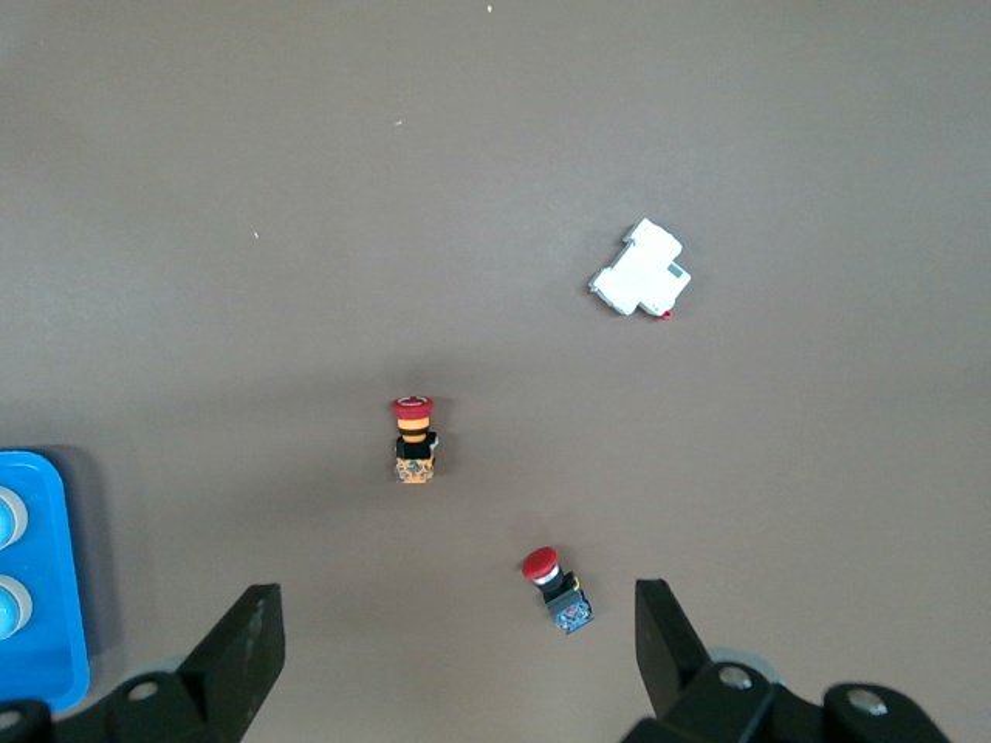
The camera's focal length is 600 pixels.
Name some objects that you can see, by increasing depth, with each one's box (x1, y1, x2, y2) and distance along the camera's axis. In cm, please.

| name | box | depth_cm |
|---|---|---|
| white toy car | [588, 220, 691, 317] | 52.6 |
| toy figurine | [393, 396, 440, 484] | 55.6 |
| toy figurine | [522, 546, 593, 635] | 57.4 |
| blue plastic tray | [0, 450, 90, 710] | 60.7 |

